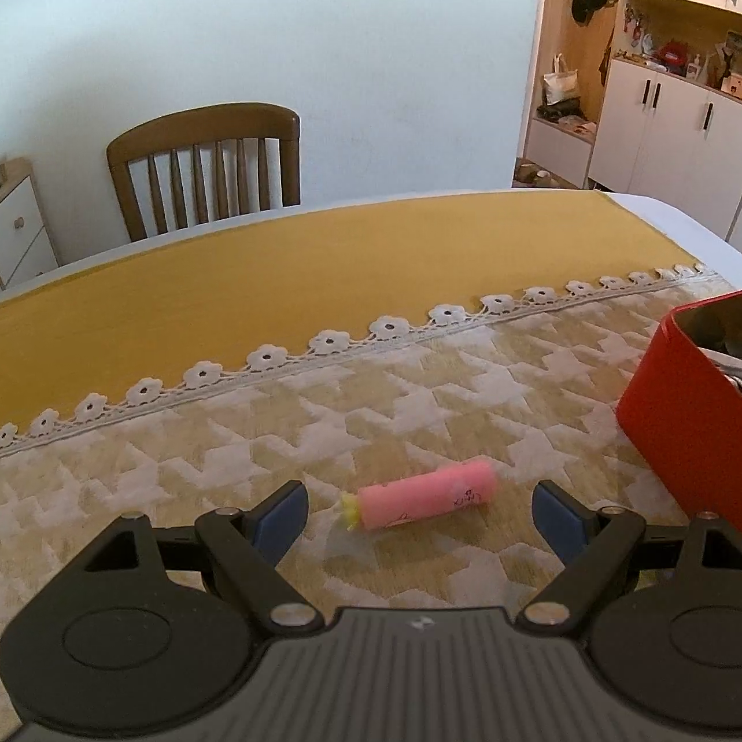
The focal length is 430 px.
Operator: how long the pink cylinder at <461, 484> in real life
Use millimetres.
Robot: 54 millimetres
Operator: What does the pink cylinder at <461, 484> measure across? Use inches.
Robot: 0.6 inches
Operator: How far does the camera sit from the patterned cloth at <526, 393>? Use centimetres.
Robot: 21.6 centimetres
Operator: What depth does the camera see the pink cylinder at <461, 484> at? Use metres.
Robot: 0.161 metres
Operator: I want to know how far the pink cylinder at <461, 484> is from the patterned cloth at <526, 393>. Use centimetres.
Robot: 7.5 centimetres
